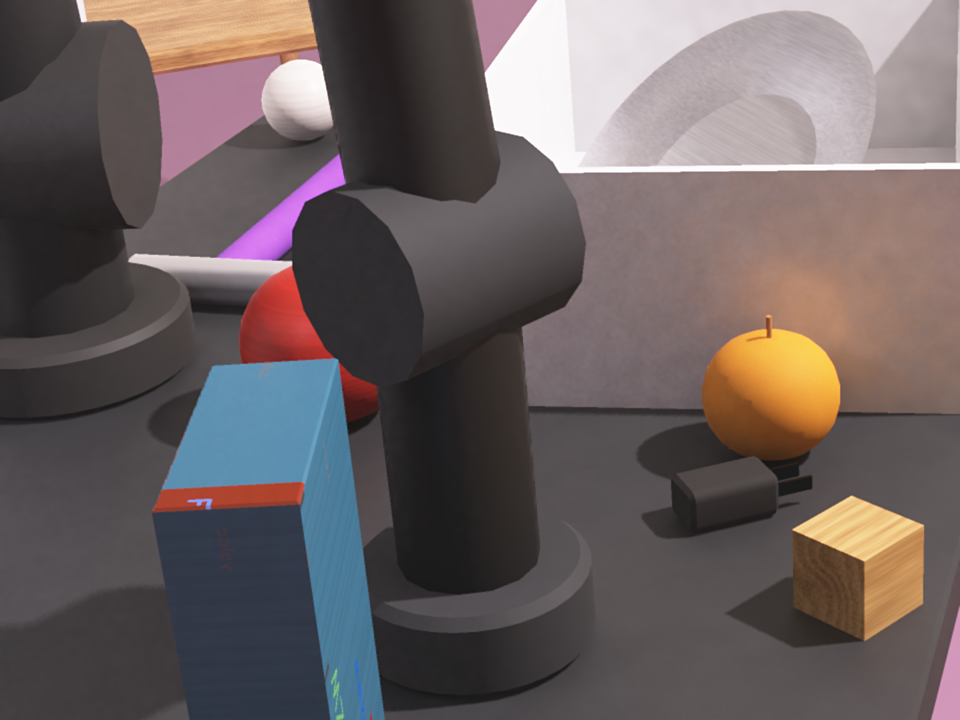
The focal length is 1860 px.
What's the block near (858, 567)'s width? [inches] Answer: roughly 1.9 inches
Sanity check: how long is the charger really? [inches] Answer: roughly 2.4 inches
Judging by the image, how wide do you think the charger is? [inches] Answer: roughly 1.1 inches
